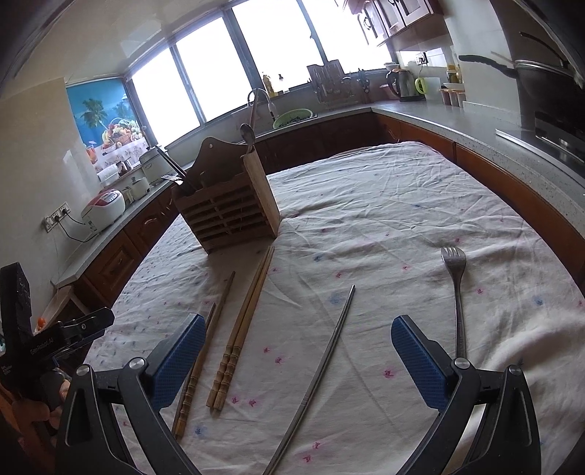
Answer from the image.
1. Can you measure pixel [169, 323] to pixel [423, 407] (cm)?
It's about 31.9 centimeters.
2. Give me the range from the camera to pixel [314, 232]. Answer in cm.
It's about 33.1 centimeters away.
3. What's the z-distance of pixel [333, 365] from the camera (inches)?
Roughly 6.7 inches.
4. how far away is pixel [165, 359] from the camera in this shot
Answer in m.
About 0.069 meters from the camera.
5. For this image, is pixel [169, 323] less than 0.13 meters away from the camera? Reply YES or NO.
NO
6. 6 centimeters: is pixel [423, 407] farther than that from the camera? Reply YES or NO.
YES
